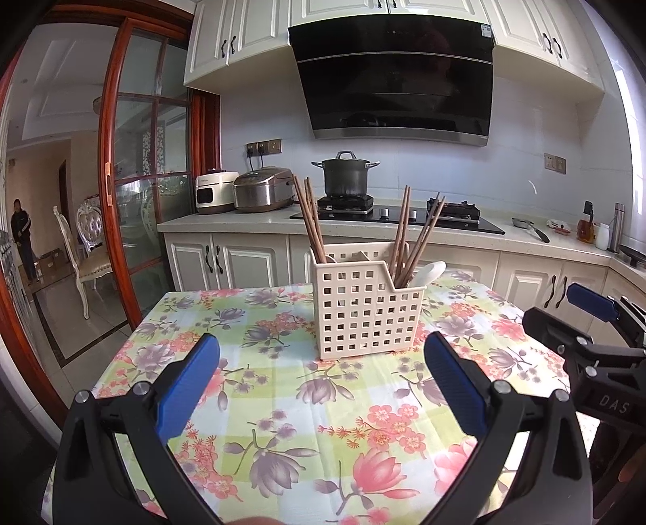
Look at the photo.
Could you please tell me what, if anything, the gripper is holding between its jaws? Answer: The gripper's jaws are open and not holding anything.
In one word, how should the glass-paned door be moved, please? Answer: Gently
The floral-clothed desk @ (283, 404) nearer to the lens than the white perforated holder @ (370, 311)? Format: JSON Answer: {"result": true}
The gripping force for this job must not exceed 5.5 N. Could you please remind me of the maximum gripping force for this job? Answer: 5.5 N
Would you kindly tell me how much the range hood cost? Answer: I'm sorry, but the range hood's price can't be told from the photo.
